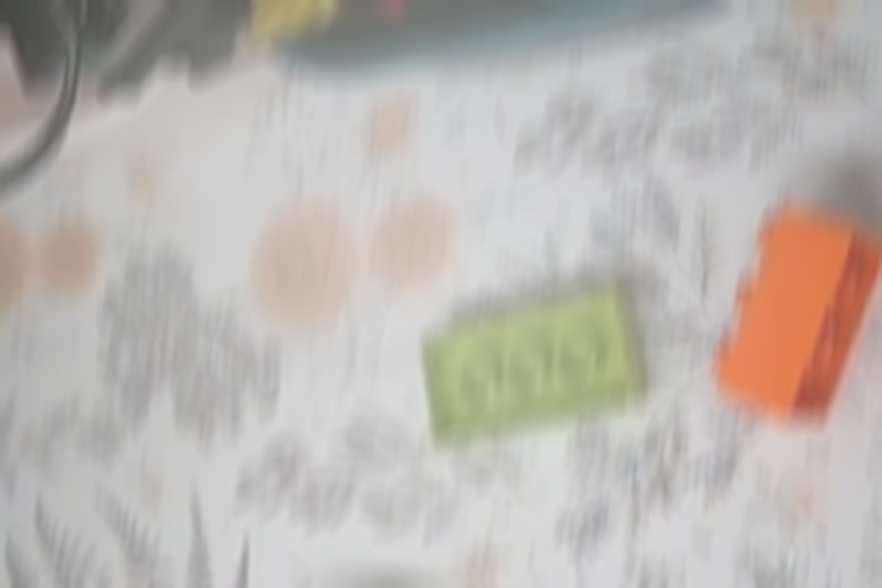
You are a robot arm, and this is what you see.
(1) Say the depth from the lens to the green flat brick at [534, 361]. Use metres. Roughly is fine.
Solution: 0.38
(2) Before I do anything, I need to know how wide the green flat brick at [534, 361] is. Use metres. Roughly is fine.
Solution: 0.03
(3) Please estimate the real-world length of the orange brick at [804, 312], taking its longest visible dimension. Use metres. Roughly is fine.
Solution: 0.05
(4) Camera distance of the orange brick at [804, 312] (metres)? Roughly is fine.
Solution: 0.32
